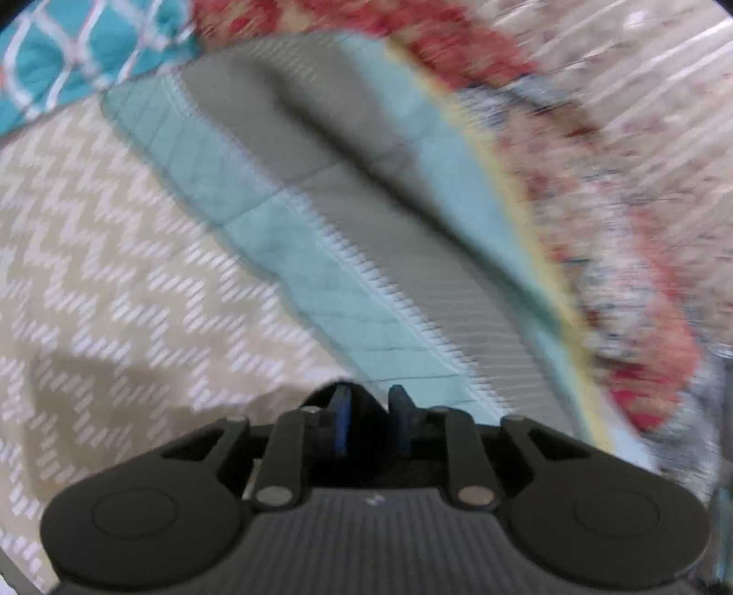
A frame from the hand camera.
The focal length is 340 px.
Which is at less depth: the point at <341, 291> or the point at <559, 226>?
the point at <341, 291>

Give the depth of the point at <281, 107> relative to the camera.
12.3 inches

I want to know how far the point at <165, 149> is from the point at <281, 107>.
5.6 inches

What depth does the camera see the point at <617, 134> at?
26.2 inches

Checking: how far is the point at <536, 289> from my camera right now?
14.0 inches

